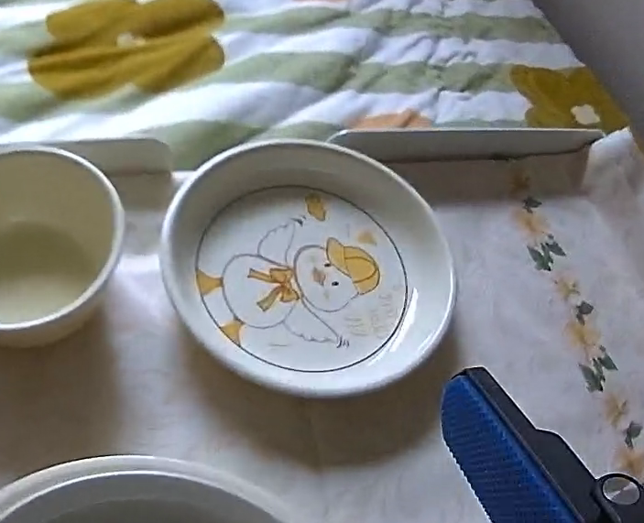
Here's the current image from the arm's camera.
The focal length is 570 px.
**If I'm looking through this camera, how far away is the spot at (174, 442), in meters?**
The spot at (174, 442) sits about 0.291 m away.

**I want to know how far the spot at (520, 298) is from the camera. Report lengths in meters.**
Around 0.414 m.

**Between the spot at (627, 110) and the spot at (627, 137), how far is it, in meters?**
Approximately 0.736 m.

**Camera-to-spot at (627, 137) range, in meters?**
Around 0.451 m.

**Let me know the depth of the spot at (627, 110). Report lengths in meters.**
About 1.047 m.

